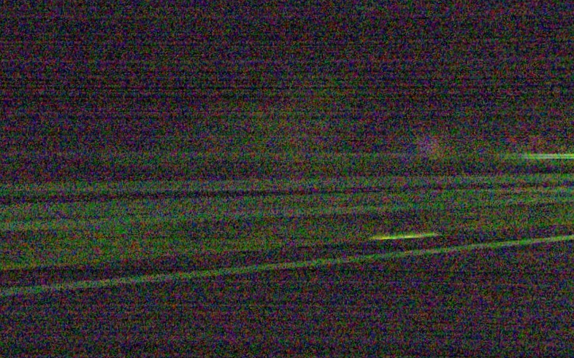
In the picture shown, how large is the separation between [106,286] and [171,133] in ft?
95.2

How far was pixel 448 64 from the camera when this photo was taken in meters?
49.0

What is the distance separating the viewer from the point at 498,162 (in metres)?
15.6

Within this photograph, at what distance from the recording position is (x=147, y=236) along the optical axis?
9197 mm

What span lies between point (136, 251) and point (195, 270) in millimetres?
1354

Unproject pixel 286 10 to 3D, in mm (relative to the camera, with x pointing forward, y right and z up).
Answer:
(41922, -131, 9437)

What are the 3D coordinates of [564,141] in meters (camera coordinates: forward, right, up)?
(59.54, 21.17, 2.93)

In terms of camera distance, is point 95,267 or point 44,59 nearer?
point 95,267

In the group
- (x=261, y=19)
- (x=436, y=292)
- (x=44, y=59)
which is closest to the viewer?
(x=436, y=292)

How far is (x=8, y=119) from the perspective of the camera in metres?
30.5

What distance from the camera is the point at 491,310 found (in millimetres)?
6822

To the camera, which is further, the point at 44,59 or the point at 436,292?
the point at 44,59

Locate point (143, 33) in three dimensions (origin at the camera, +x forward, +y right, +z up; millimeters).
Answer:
(35687, -7339, 7087)

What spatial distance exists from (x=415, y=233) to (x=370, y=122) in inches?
1369

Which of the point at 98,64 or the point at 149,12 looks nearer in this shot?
the point at 98,64

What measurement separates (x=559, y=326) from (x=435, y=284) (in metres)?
1.69

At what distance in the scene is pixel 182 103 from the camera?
3790cm

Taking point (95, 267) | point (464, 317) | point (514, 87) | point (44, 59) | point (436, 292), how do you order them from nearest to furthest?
point (464, 317)
point (436, 292)
point (95, 267)
point (44, 59)
point (514, 87)

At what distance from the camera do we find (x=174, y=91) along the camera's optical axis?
37.4 meters

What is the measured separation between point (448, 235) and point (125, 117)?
2542 centimetres

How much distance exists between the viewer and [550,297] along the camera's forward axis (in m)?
7.70

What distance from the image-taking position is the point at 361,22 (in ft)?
142

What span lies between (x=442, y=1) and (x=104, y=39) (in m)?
32.2
